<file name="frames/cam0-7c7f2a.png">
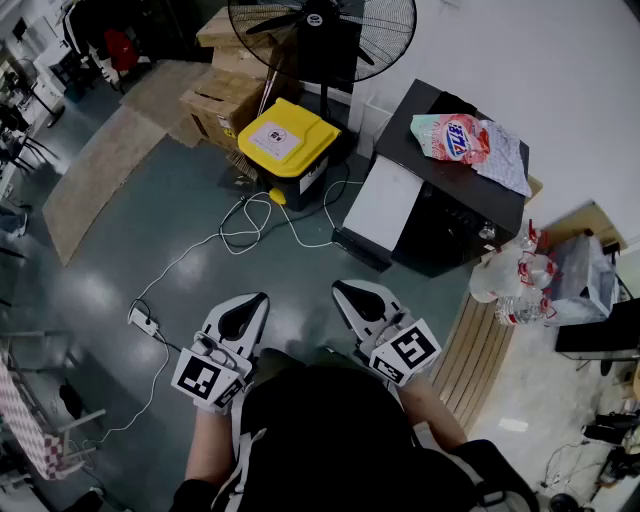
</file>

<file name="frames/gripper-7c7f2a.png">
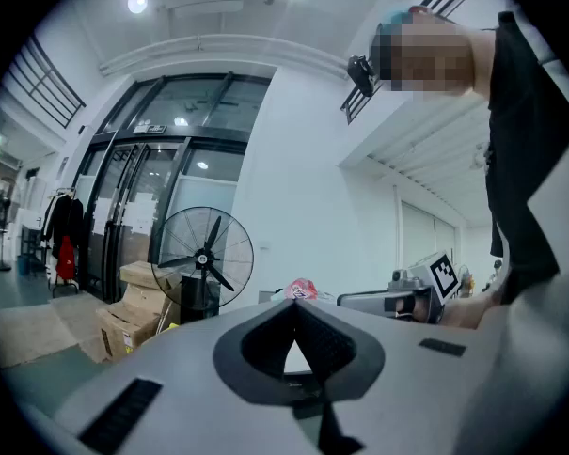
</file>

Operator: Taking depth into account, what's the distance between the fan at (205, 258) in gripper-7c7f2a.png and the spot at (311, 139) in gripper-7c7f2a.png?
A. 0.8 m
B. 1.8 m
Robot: B
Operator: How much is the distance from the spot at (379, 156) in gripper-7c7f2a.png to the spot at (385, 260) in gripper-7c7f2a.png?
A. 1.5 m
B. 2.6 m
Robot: A
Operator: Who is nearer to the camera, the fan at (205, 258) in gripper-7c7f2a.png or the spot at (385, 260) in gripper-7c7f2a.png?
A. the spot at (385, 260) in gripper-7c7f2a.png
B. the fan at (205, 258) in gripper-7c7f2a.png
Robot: B
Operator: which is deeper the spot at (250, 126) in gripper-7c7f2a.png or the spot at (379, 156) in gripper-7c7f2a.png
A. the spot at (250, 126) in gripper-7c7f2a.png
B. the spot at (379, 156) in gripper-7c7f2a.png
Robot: A
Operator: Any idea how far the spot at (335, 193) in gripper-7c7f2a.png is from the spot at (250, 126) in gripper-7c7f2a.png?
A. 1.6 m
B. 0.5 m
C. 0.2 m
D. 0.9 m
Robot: A
